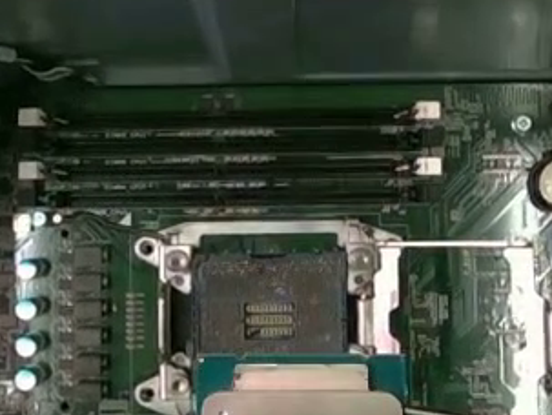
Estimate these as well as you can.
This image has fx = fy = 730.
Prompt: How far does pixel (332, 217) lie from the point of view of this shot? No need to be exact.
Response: Close to 28 cm.

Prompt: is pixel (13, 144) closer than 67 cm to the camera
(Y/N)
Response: Y

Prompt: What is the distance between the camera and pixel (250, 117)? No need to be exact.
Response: 28 cm.

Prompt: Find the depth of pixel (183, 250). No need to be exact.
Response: Pixel (183, 250) sits about 28 cm away.

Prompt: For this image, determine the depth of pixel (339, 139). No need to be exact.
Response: About 28 cm.

